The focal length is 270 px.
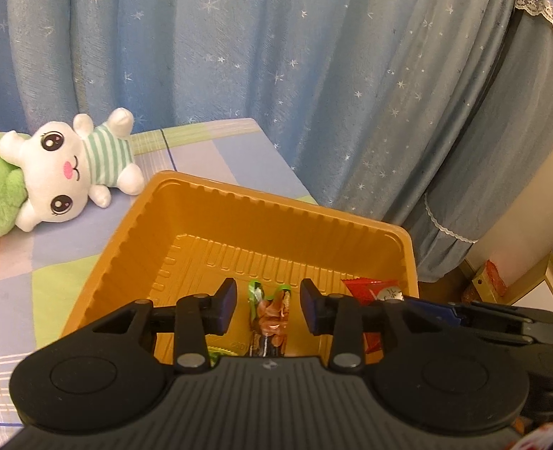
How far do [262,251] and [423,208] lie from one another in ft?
3.485

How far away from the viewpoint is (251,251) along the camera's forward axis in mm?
290

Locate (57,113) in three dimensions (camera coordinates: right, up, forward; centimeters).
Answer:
(-36.7, 18.5, 30.3)

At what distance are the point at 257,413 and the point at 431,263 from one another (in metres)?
1.334

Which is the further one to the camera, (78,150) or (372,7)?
(372,7)

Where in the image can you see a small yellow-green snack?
(219, 352)

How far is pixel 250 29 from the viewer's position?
0.379 meters

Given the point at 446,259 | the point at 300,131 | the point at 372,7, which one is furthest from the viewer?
the point at 446,259

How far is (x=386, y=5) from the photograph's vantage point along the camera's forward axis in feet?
1.327

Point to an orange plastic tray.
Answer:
(241, 208)

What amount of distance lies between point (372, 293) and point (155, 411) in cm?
16.8

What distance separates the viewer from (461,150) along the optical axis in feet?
2.782

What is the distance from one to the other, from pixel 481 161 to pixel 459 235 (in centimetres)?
37.0

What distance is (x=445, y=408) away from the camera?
1.51 inches

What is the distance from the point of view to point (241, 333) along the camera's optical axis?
23.0 centimetres

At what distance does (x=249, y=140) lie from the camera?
1.433ft

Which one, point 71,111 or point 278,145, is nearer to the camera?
point 71,111

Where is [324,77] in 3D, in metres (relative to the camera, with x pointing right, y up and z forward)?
(0.125, 0.378, 0.606)

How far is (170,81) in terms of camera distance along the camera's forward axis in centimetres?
43.2
